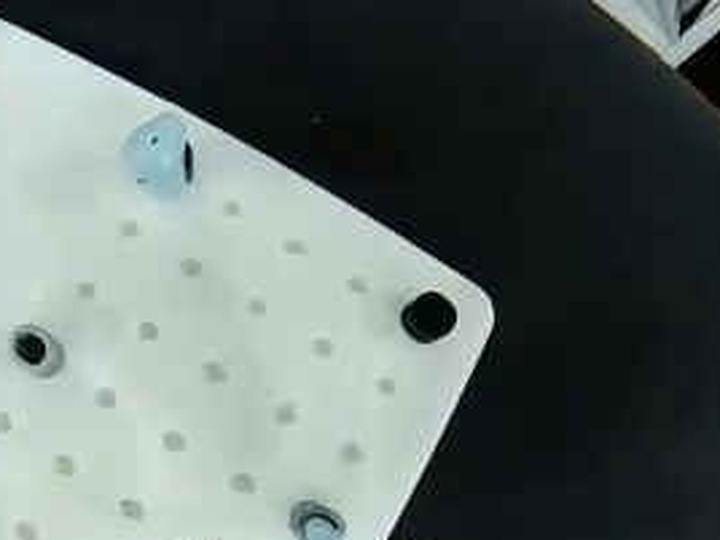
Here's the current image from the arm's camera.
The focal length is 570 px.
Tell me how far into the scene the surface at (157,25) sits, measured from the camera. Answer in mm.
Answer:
174 mm
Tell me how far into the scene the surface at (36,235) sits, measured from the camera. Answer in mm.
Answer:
134 mm
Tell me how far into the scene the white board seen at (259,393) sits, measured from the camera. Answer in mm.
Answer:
137 mm
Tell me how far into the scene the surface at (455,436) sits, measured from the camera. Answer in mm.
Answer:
154 mm
